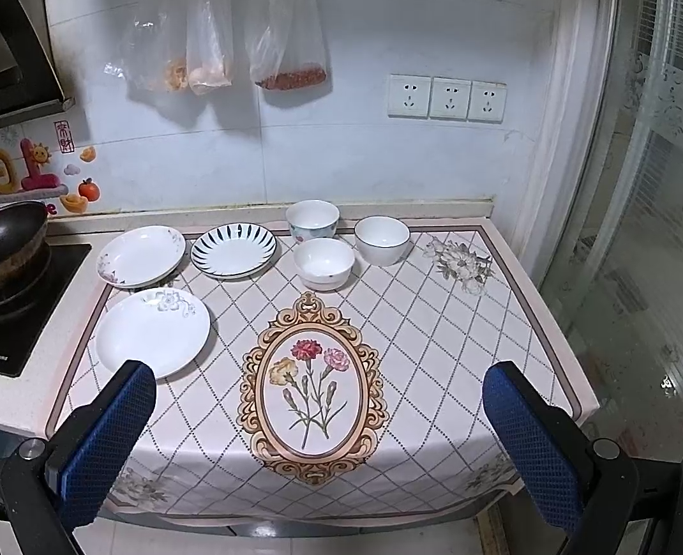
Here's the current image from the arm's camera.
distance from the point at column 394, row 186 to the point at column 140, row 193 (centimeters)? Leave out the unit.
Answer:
60.8
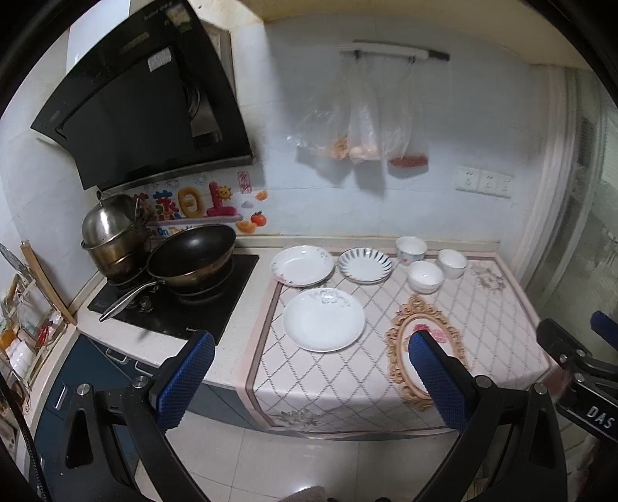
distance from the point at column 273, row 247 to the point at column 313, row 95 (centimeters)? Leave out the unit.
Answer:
57.7
